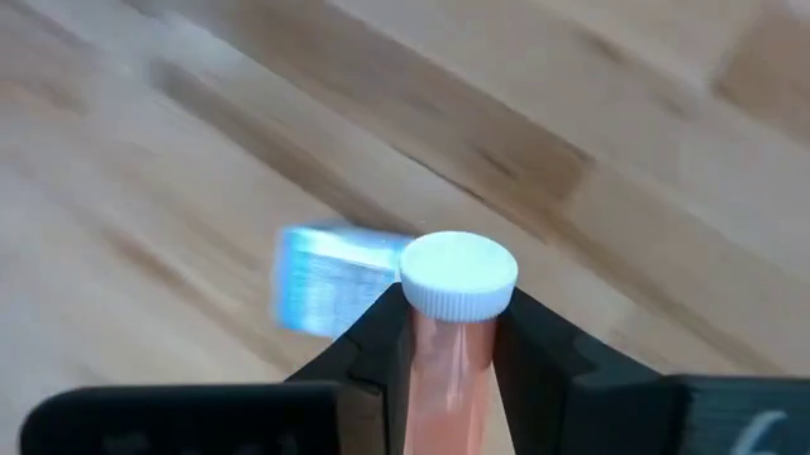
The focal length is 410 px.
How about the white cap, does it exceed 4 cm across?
No.
